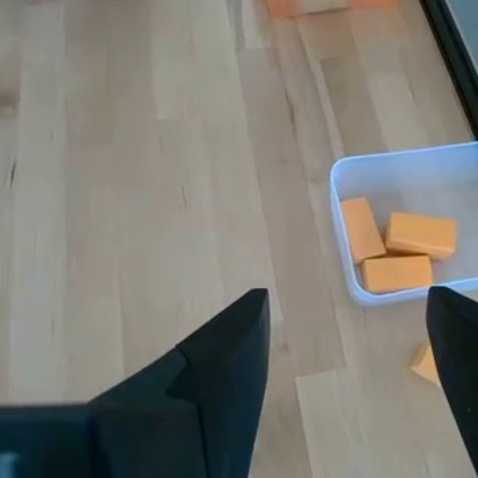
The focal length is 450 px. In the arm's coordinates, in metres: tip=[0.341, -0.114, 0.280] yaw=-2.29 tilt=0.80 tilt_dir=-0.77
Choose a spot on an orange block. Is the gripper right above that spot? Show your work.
Orange block: at (404, 272)
Spot straight below the gripper: (299, 408)
Offset right in the picture ~ 0.095 m
Offset up in the picture ~ 0.118 m
Picture right, in the arm's axes = (cos(yaw), sin(yaw)) = (cos(-2.29), sin(-2.29)) = (-0.659, -0.752)
Picture up, in the arm's axes = (-sin(yaw), cos(yaw)) = (0.752, -0.659)
Move = offset right * picture right + offset up * picture up = 0.095 * (-0.659, -0.752) + 0.118 * (0.752, -0.659) = (0.026, -0.149) m
Target = tip + move = (0.341, -0.114) + (0.026, -0.149) = (0.367, -0.263) m
Length of the move = sqrt(0.026**2 + (-0.149)**2) = 0.151 m
Lined up (within 0.02 m)? 0.151 >= 0.02, so no
